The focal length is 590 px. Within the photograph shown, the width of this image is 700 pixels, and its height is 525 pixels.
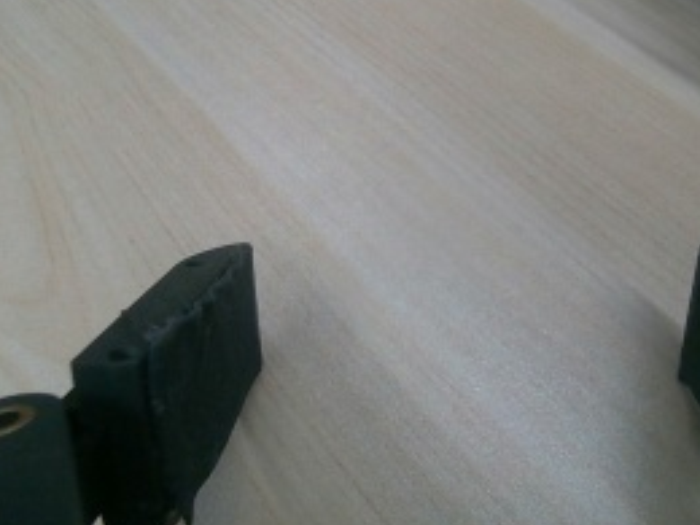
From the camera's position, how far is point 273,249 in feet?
0.380

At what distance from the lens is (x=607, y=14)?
13.7cm

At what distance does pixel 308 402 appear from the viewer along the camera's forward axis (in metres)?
0.101

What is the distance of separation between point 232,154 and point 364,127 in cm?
2.9

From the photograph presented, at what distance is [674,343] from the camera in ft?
0.324

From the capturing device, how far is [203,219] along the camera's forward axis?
0.396ft

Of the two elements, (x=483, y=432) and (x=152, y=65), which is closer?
(x=483, y=432)

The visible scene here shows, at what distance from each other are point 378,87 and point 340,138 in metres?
0.017

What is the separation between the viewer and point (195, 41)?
0.476ft

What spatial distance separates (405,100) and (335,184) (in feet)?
0.088

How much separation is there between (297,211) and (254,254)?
1.2cm

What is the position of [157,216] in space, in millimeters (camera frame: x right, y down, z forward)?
(-38, -9, 122)

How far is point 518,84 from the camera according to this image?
5.10 inches

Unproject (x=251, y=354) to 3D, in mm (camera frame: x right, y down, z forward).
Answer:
(-15, 15, 97)

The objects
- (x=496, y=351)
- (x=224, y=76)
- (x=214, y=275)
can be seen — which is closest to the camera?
(x=214, y=275)

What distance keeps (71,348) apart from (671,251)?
0.112 meters

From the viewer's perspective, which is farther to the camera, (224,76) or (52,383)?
(224,76)

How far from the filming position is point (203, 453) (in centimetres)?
7.3

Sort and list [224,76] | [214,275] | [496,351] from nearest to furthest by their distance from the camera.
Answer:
[214,275]
[496,351]
[224,76]

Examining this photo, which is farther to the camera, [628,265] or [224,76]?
[224,76]

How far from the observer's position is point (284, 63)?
0.139m

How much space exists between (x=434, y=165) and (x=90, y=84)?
3.26 inches

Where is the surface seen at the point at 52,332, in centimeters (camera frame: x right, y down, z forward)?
(-5.3, 1.2, 11.3)
